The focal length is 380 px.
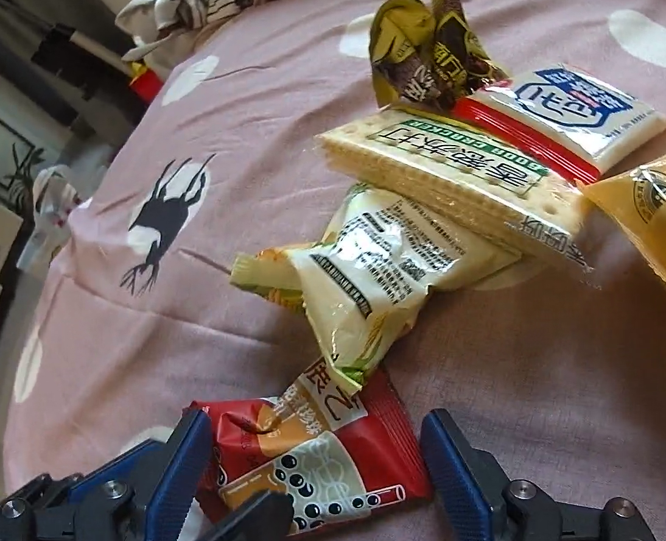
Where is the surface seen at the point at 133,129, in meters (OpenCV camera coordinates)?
(-0.759, -0.571, 1.240)

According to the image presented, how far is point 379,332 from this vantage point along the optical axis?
0.358 ft

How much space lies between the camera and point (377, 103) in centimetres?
19.5

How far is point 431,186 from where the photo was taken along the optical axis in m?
0.12

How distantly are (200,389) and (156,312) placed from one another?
2.19 inches

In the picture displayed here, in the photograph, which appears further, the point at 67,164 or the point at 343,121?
the point at 67,164

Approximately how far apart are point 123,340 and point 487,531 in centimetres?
20.3

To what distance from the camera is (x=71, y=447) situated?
17.2 centimetres

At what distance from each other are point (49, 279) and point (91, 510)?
293 mm

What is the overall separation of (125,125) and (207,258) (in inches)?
54.81

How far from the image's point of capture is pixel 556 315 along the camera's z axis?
0.372 ft

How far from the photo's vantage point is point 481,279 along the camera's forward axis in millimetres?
132

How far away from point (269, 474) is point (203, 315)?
9.4 cm

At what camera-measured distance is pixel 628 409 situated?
8.7cm

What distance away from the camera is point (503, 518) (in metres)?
0.06

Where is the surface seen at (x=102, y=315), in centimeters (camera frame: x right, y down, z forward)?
(-15.0, 2.6, 21.1)

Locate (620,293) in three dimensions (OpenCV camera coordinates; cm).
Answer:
(10.3, 0.5, 10.6)

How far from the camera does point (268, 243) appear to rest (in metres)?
0.18

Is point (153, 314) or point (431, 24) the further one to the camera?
point (153, 314)

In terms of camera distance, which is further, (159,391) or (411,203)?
(159,391)

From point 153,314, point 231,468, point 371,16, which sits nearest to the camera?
point 231,468

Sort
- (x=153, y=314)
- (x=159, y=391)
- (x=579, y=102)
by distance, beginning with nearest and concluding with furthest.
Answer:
(x=579, y=102), (x=159, y=391), (x=153, y=314)

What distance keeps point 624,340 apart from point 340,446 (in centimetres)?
10.3
